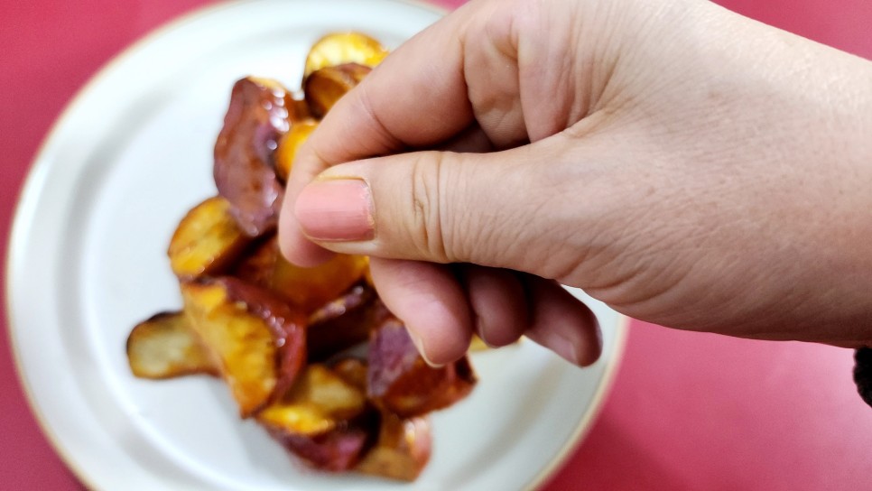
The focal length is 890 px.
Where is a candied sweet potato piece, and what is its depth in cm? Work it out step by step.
Pixel: (253, 152)
Opposite edges: (247, 234), (256, 78)
Size in pixels = √((256 − 247)² + (234 − 78)²) = 156 px
Real size ≈ 4.8 cm
Distance = focal length × real size ÷ size in pixels = 890 × 4.8 ÷ 156 = 27.4 cm
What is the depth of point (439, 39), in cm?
22.8
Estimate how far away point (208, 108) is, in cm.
31.6
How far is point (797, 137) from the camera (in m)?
0.185
